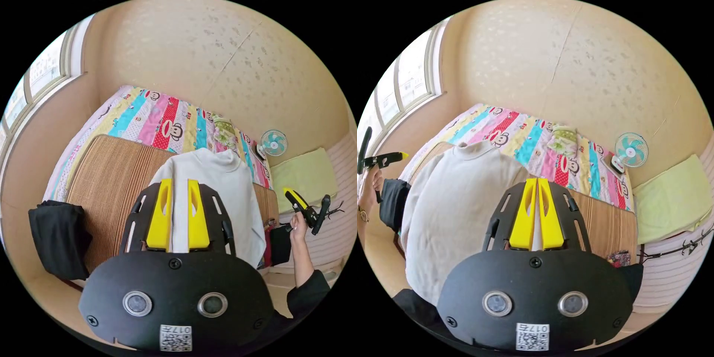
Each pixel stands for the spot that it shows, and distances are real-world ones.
spatial distance the spot at (571, 160) to the spot at (524, 105):
0.832 meters
estimated depth of the spot at (505, 120):
0.933 meters
proximity winner the spot at (571, 160) vs the spot at (556, 179):
the spot at (556, 179)
the spot at (526, 152) camera distance:
0.759 meters
nearer item, the spot at (524, 105) vs the spot at (600, 104):
the spot at (600, 104)
estimated depth of the spot at (539, 160):
0.749 meters
the spot at (556, 179) to the spot at (505, 120) straight line:
0.792 meters
